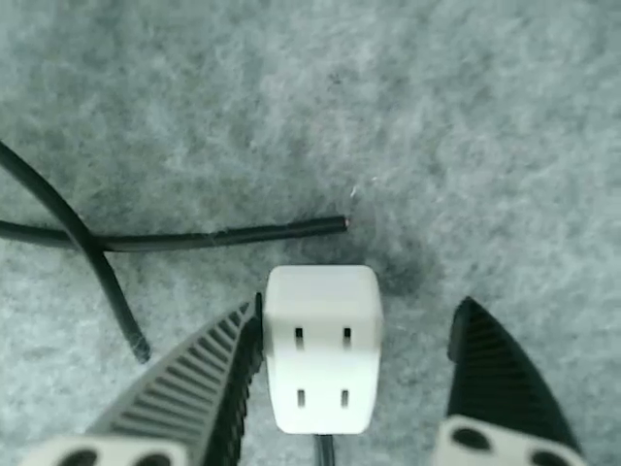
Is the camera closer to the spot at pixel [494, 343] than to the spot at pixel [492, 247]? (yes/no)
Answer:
Yes
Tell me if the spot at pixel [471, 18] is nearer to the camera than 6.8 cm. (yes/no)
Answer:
No
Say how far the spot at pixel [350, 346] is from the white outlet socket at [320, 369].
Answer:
approx 1.0 cm
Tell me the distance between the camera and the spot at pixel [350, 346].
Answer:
I'd say 11.0 cm.
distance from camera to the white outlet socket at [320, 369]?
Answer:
That's 11.2 cm.
